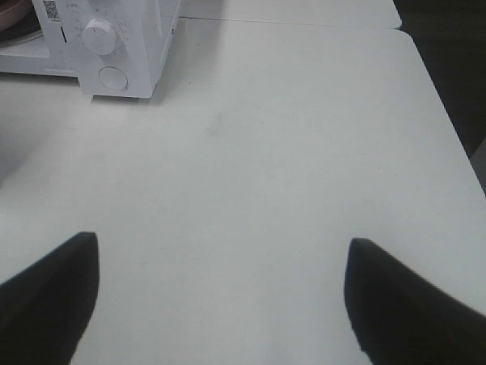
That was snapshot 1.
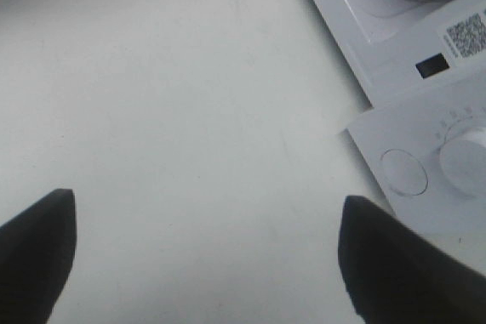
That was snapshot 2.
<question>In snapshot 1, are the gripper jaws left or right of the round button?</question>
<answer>right</answer>
